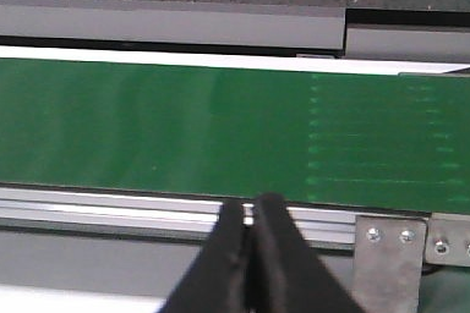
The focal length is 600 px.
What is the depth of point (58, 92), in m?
0.410
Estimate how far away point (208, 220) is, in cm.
31.1
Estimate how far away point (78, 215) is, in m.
0.319
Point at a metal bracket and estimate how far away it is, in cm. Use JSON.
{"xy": [389, 242], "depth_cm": 29.8}
